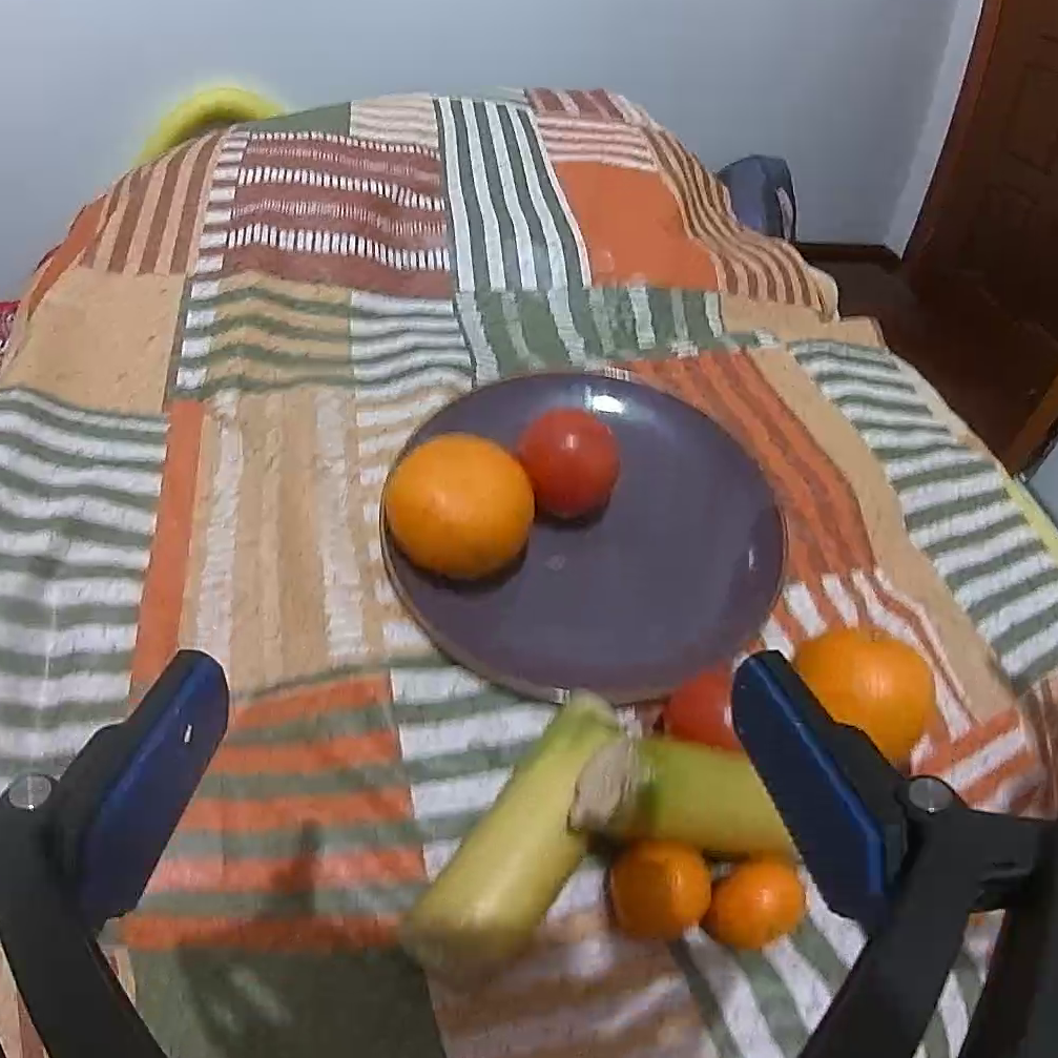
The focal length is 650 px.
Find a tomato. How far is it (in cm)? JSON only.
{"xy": [568, 462], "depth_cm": 29.0}
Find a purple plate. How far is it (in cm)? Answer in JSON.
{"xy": [649, 599], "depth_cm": 28.6}
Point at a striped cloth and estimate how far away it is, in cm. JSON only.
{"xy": [290, 473], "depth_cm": 32.2}
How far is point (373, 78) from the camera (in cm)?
110.3
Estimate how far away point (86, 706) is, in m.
0.227
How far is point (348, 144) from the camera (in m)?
0.506
